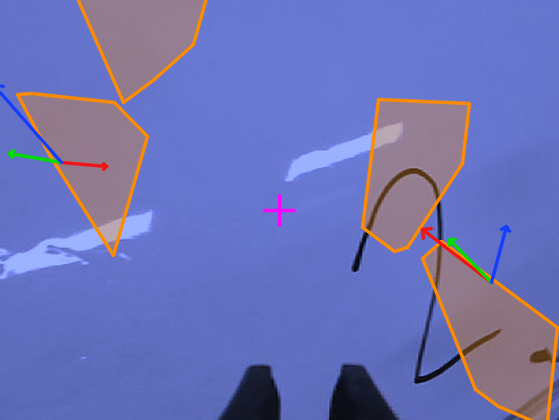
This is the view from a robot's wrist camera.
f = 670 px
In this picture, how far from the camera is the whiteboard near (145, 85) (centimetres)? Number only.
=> 27.7
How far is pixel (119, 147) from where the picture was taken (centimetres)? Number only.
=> 26.9
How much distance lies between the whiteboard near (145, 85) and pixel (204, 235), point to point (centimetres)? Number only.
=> 6.5
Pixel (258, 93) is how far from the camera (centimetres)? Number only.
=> 30.3
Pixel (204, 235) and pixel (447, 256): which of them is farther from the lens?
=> pixel (447, 256)
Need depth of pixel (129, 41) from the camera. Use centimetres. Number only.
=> 27.7
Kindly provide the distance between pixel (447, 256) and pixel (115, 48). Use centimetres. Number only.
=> 18.9
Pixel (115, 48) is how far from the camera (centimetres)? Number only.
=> 27.3
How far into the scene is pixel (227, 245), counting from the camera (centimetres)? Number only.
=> 28.4
